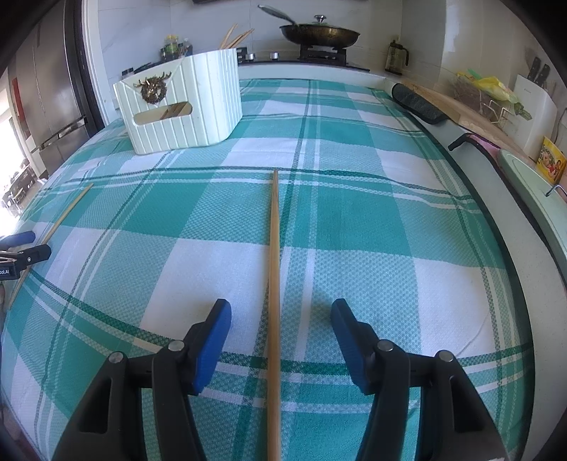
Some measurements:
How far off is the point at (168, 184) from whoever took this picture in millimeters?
203 mm

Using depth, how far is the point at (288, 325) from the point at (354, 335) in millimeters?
45 mm

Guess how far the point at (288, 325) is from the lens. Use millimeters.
117 mm

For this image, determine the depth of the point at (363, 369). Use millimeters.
65 mm

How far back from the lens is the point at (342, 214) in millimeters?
169 mm

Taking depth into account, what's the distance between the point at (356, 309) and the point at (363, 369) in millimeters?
59 mm

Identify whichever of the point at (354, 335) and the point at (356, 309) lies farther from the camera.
The point at (356, 309)

